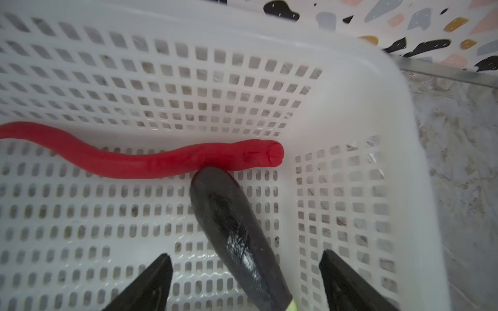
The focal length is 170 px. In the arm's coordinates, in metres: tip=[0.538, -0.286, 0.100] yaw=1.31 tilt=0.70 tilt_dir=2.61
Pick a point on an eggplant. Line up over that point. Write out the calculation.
Eggplant: at (223, 213)
Going straight down, the gripper lands at: (232, 247)
Error right in the image ≈ -0.007 m
Error up in the image ≈ 0.023 m
Image right, in the arm's axes = (cos(yaw), sin(yaw)) = (cos(1.31), sin(1.31)) = (0.258, 0.966)
Image up, in the arm's axes = (-sin(yaw), cos(yaw)) = (-0.966, 0.258)
Move = error right × image right + error up × image up = -0.007 × (0.258, 0.966) + 0.023 × (-0.966, 0.258) = (-0.024, -0.001) m
New position = tip + move = (0.538, -0.286) + (-0.024, -0.001) = (0.514, -0.287) m
Distance to move = √((-0.024)² + (-0.001)²) = 0.024 m
Already lined up (within 0.02 m)? 0.024 ≥ 0.02, so no
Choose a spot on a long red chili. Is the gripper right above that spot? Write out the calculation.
Long red chili: at (249, 153)
Going straight down, the gripper lands at: (232, 247)
Error right in the image ≈ 0.020 m
Error up in the image ≈ 0.074 m
Image right, in the arm's axes = (cos(yaw), sin(yaw)) = (cos(1.31), sin(1.31)) = (0.258, 0.966)
Image up, in the arm's axes = (-sin(yaw), cos(yaw)) = (-0.966, 0.258)
Move = error right × image right + error up × image up = 0.020 × (0.258, 0.966) + 0.074 × (-0.966, 0.258) = (-0.066, 0.038) m
New position = tip + move = (0.538, -0.286) + (-0.066, 0.038) = (0.472, -0.248) m
Distance to move = √((-0.066)² + 0.038²) = 0.076 m
Lined up (within 0.02 m)? 0.076 ≥ 0.02, so no
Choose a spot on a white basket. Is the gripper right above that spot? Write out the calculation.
White basket: at (149, 76)
Going straight down, the gripper lands at: (232, 247)
Error right in the image ≈ -0.060 m
Error up in the image ≈ 0.106 m
Image right, in the arm's axes = (cos(yaw), sin(yaw)) = (cos(1.31), sin(1.31)) = (0.258, 0.966)
Image up, in the arm's axes = (-sin(yaw), cos(yaw)) = (-0.966, 0.258)
Move = error right × image right + error up × image up = -0.060 × (0.258, 0.966) + 0.106 × (-0.966, 0.258) = (-0.118, -0.031) m
New position = tip + move = (0.538, -0.286) + (-0.118, -0.031) = (0.420, -0.317) m
Distance to move = √((-0.118)² + (-0.031)²) = 0.122 m
Lined up (within 0.02 m)? 0.122 ≥ 0.02, so no
